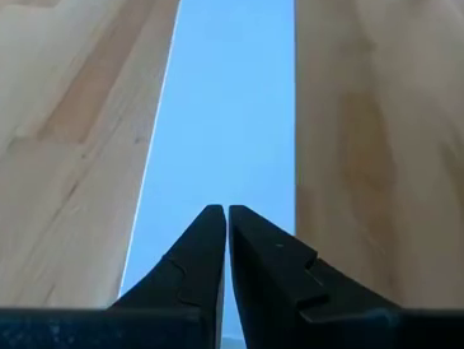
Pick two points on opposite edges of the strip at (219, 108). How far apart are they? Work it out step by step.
Actual size ~ 4.7 cm
Edges: (161, 97), (294, 123)
Size in pixels = sqrt((294 - 161)**2 + (123 - 97)**2) = 136 px
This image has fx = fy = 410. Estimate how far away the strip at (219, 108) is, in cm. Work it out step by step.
Distance = focal length * actual size / size in pixels = 410 * 4.7 / 136 = 14.2 cm
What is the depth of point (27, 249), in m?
0.19
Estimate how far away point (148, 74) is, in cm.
29.2
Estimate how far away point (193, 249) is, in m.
0.08
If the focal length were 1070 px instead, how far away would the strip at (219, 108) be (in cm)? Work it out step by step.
Distance = focal length * actual size / size in pixels = 1070 * 4.7 / 136 = 37.0 cm
